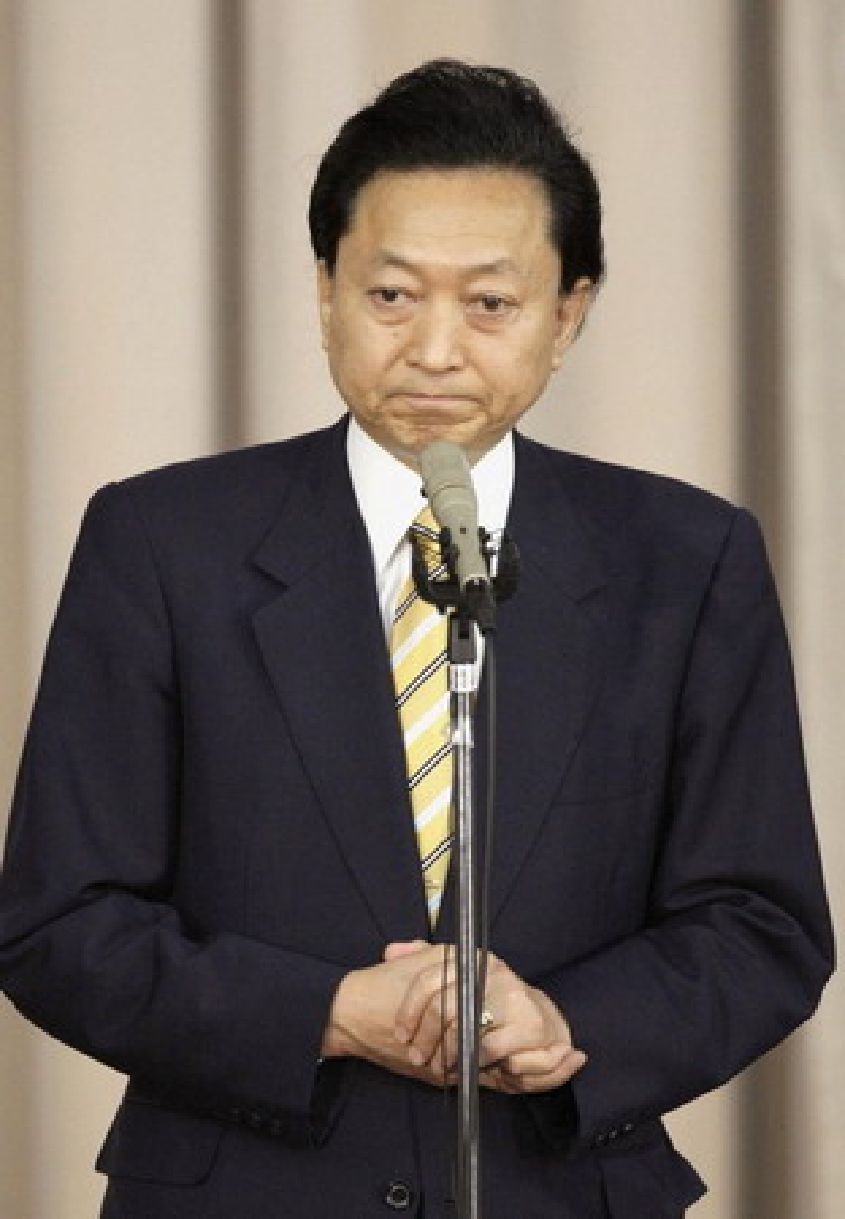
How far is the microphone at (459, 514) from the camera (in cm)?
707.2
